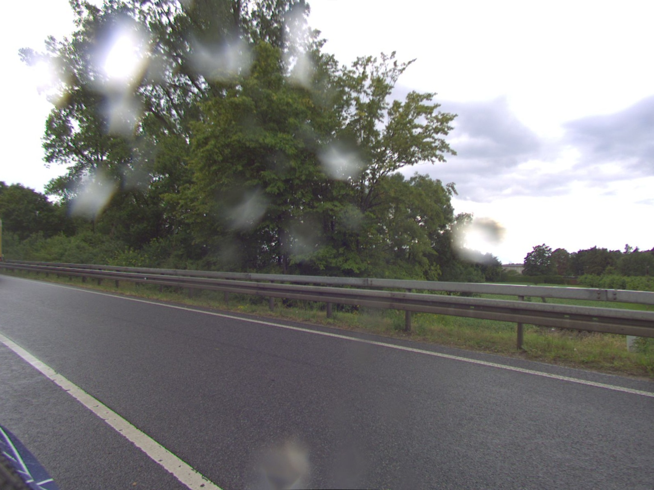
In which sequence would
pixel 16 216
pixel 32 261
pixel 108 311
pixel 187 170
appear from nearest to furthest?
pixel 108 311 < pixel 187 170 < pixel 32 261 < pixel 16 216

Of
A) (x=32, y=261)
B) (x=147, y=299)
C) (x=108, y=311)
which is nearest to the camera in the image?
(x=108, y=311)

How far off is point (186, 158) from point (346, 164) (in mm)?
9469

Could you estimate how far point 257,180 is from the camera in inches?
526

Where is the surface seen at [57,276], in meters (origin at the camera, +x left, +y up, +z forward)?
(14.53, -1.66, 22.34)

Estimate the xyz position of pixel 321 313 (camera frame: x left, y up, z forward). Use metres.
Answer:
(0.15, -2.25, 13.75)

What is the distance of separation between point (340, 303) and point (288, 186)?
19.9 feet

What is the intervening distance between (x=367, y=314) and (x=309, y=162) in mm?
5375

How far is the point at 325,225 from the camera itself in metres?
14.5

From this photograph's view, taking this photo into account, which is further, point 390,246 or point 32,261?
point 32,261

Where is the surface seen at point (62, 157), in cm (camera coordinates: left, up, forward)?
(2826, 914, 4432)

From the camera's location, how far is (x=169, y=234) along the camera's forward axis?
24530 mm

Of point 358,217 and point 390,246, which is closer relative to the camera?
point 358,217

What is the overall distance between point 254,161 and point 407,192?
540 cm

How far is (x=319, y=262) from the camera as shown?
1289 centimetres

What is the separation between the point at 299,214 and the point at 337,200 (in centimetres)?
151

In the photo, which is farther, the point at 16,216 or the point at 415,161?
the point at 16,216

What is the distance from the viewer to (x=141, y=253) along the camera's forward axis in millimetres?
21956

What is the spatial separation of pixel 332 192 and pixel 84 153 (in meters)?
48.9

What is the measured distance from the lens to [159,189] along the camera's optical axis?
65.4ft

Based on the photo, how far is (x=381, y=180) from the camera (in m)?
14.8

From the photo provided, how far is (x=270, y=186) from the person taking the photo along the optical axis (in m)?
12.8

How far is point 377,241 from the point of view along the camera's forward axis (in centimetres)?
1318
